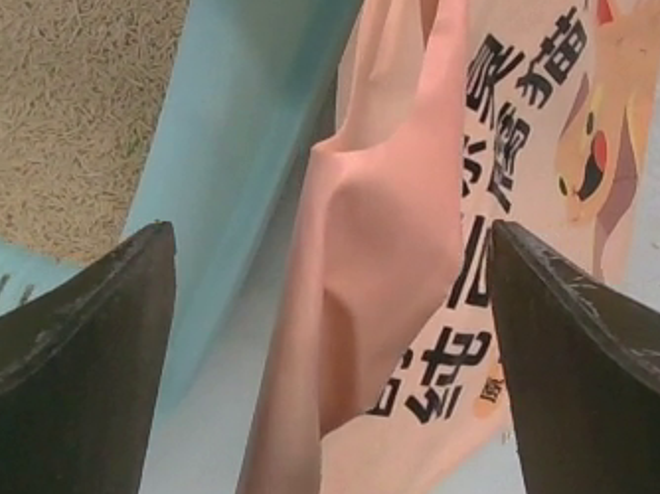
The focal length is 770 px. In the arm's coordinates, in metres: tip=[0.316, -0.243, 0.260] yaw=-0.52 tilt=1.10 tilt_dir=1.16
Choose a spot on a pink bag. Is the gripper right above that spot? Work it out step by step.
Pink bag: pixel (522, 125)
Going straight down, the gripper lands at: (440, 266)
Gap right in the image: about 0.039 m
Gap up in the image: about 0.034 m
Image right, in the arm's axes = (cos(yaw), sin(yaw)) = (cos(-0.52), sin(-0.52)) = (0.868, -0.497)
Image up, in the arm's axes = (-sin(yaw), cos(yaw)) = (0.497, 0.868)
Move = gap right * image right + gap up * image up = 0.039 * (0.868, -0.497) + 0.034 * (0.497, 0.868) = (0.051, 0.010) m
Goal = tip + move = (0.316, -0.243) + (0.051, 0.010) = (0.367, -0.233) m
Length of the move = sqrt(0.051^2 + 0.010^2) = 0.052 m
Lined up (within 0.02 m)? 0.052 >= 0.02, so no
